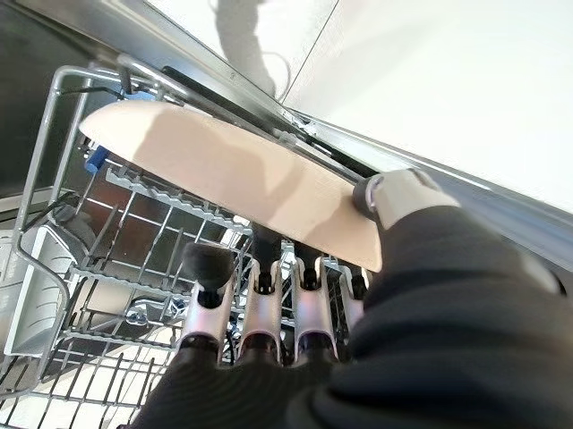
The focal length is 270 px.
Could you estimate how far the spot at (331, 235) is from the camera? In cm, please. The spot at (331, 235) sits about 10.6 cm away.
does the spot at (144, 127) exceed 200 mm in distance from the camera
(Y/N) N
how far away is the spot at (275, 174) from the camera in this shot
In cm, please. It's about 10.5 cm away.
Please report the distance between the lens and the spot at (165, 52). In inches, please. It's about 10.8 in away.
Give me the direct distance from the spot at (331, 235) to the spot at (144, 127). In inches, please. Close to 3.1 in.
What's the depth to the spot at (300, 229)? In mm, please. Estimated at 104 mm.
